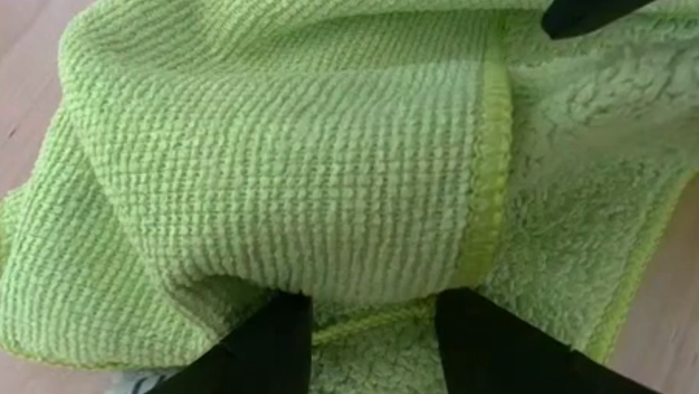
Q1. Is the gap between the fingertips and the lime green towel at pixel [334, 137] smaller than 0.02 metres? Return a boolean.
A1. false

